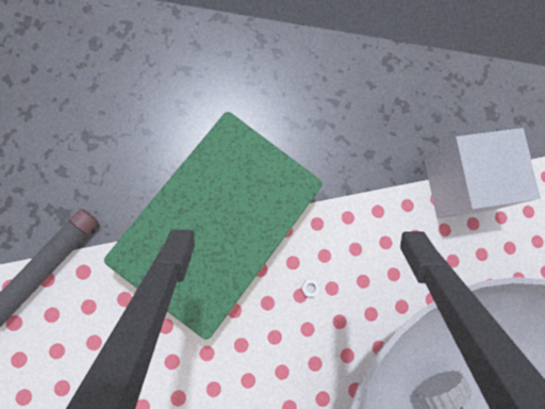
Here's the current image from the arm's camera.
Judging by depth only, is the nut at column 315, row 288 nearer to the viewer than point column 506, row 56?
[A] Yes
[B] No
A
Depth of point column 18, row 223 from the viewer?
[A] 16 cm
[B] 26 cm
B
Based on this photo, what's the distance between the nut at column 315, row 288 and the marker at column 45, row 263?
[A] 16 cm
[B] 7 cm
A
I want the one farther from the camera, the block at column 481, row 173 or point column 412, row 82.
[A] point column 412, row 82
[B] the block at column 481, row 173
A
